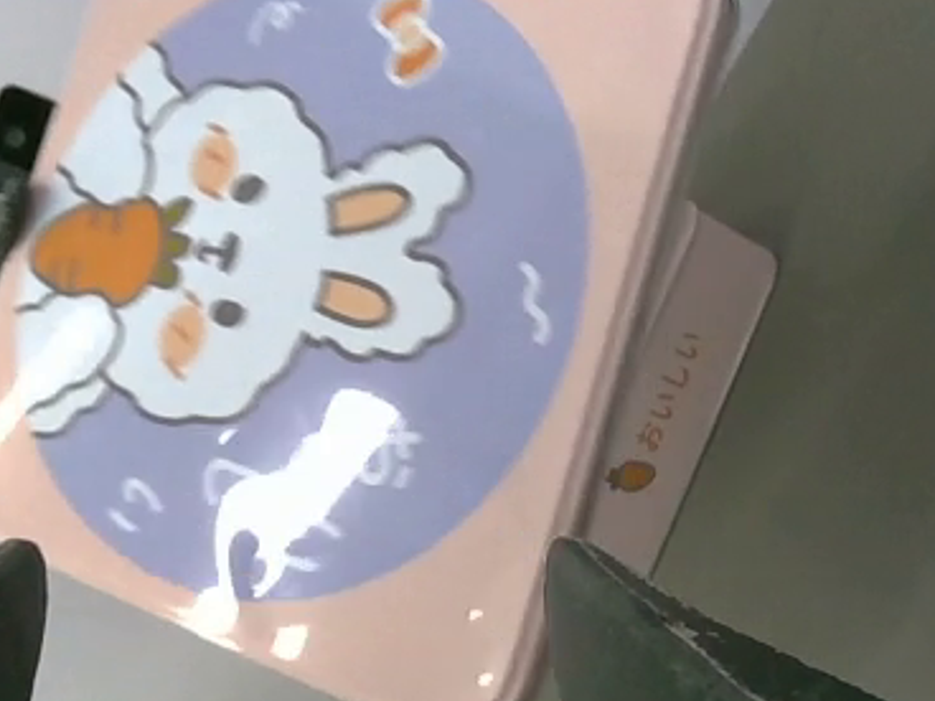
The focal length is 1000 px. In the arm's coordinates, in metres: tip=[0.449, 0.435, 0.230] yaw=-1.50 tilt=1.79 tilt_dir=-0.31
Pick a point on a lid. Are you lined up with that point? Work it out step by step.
Lid: pixel (321, 288)
Going straight down, the gripper lands: right of the picture
Gap right in the picture ≈ 0.010 m, ignoring height (the point only appears left of the landing spot because of the viewpoint)
Gap up in the picture ≈ 0.105 m
Picture right, in the arm's axes = (cos(yaw), sin(yaw)) = (cos(-1.50), sin(-1.50)) = (0.071, -0.997)
Picture up, in the arm's axes = (-sin(yaw), cos(yaw)) = (0.997, 0.071)
Move = gap right · picture right + gap up · picture up = 0.010 · (0.071, -0.997) + 0.105 · (0.997, 0.071) = (0.105, -0.003) m
New position = tip + move = (0.449, 0.435) + (0.105, -0.003) = (0.554, 0.432) m
Length of the move = √(0.105² + (-0.003)²) = 0.105 m
Lined up (within 0.02 m)? 0.105 ≥ 0.02, so no
